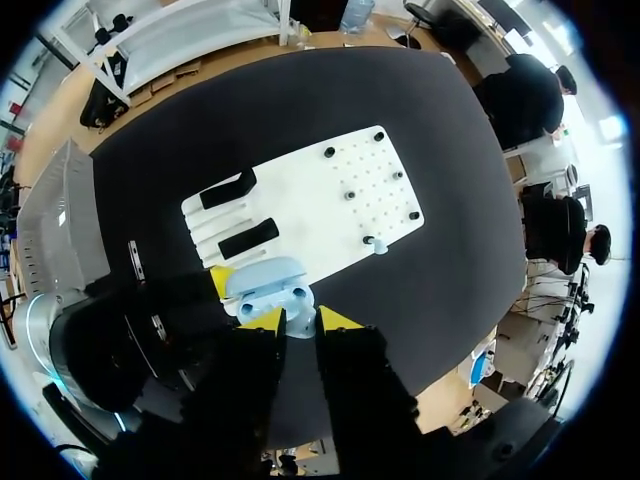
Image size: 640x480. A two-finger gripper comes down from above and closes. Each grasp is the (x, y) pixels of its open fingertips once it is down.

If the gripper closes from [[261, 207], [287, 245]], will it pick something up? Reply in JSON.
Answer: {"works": true}

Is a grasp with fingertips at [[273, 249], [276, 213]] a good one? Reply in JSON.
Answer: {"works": true}

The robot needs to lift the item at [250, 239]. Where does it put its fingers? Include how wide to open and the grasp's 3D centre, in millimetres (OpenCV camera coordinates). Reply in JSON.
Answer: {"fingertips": [[242, 222], [257, 255]], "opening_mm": 42, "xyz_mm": [-66, 7, 235]}

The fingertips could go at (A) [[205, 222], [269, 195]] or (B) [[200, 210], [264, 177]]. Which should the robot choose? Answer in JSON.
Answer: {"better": "B", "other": "slips"}

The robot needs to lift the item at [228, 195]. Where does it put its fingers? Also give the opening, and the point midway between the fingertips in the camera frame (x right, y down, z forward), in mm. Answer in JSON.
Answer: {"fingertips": [[224, 177], [238, 208]], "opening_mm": 42, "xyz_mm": [-89, -47, 232]}

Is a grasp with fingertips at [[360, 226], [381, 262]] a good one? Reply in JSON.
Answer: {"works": true}

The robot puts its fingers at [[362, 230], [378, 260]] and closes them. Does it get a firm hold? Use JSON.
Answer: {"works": true}

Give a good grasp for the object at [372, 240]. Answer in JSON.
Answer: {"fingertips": [[361, 253], [380, 235]]}

